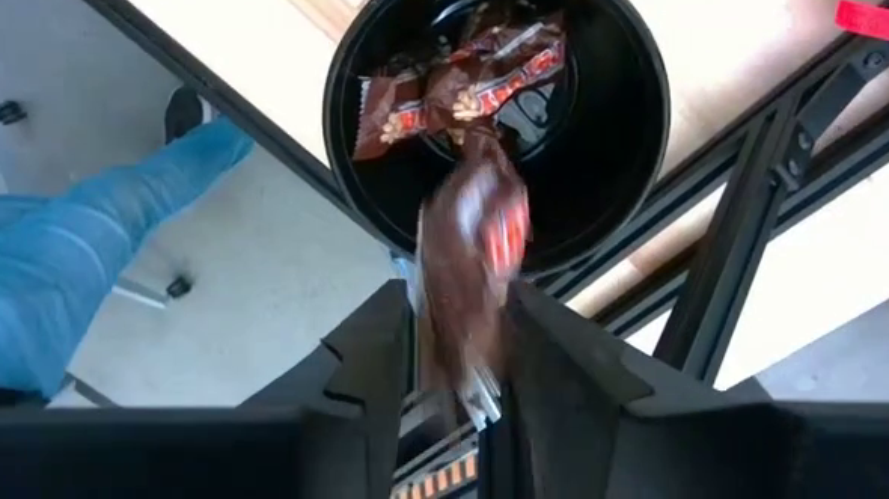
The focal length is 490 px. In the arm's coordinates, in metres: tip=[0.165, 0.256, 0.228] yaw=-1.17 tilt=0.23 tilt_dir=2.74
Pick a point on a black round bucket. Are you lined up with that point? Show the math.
Black round bucket: at (629, 137)
Spot straight below the gripper: (469, 307)
Gap right in the image ~ 0.064 m
Gap up in the image ~ -0.010 m (measured in the arm's xy plane; from this camera angle, the point appears above the landing spot)
Image right, in the arm's axes = (cos(yaw), sin(yaw)) = (cos(-1.17), sin(-1.17)) = (0.390, -0.921)
Image up, in the arm's axes = (-sin(yaw), cos(yaw)) = (0.921, 0.390)
Move = gap right * image right + gap up * image up = 0.064 * (0.390, -0.921) + (-0.010) * (0.921, 0.390) = (0.016, -0.063) m
Goal = tip + move = (0.165, 0.256) + (0.016, -0.063) = (0.181, 0.193) m
Distance to move = sqrt(0.016**2 + (-0.063)**2) = 0.065 m
Lined up (within 0.02 m)? 0.065 >= 0.02, so no
